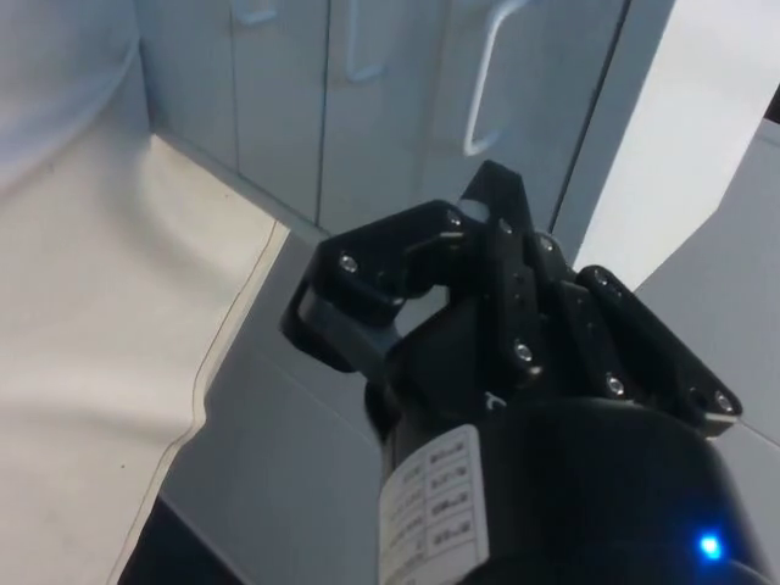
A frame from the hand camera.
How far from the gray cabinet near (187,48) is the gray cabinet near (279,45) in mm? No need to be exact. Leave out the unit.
95

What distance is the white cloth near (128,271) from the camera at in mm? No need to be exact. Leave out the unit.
611

